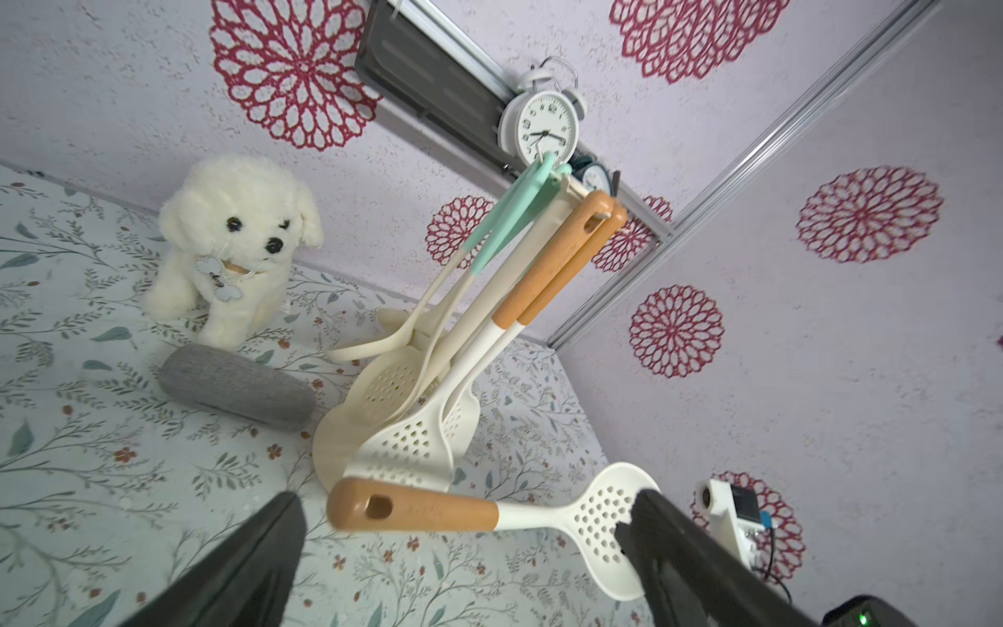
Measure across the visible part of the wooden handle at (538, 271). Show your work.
Actual span ~ 12.7 cm
Edges: (494, 322), (607, 195)
Span in pixels = sqrt((607 - 494)**2 + (322 - 195)**2) = 170 px
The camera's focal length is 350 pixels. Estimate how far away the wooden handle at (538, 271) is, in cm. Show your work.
Depth = focal length * actual span / span in pixels = 350 * 12.7 / 170 = 26.1 cm
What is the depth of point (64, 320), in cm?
35.9
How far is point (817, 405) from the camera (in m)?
0.612
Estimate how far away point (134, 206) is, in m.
0.489
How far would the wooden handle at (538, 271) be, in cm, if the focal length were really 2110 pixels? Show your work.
Depth = focal length * actual span / span in pixels = 2110 * 12.7 / 170 = 157.6 cm
